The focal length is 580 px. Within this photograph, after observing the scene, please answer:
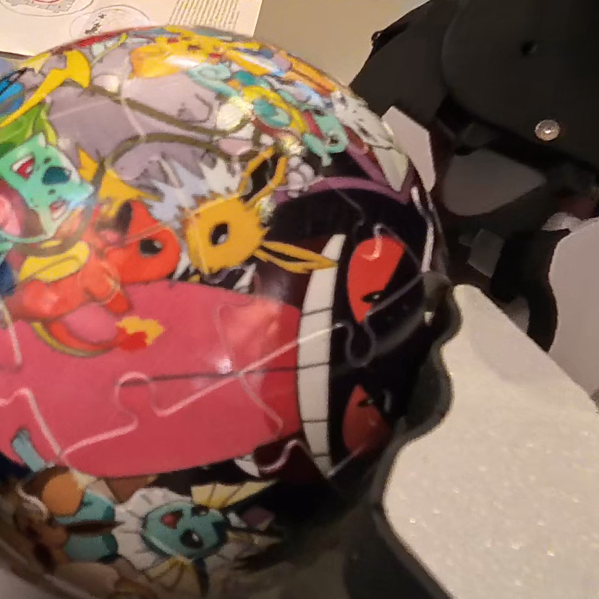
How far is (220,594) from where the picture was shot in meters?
0.104

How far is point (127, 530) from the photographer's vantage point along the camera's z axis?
0.286 feet

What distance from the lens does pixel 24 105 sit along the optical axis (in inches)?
3.49

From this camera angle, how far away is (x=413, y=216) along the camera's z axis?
0.365 ft

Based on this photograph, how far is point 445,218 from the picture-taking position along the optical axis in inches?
9.02

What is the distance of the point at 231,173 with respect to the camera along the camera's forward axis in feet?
0.293

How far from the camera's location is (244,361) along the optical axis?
3.43 inches

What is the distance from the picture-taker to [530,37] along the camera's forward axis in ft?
0.615
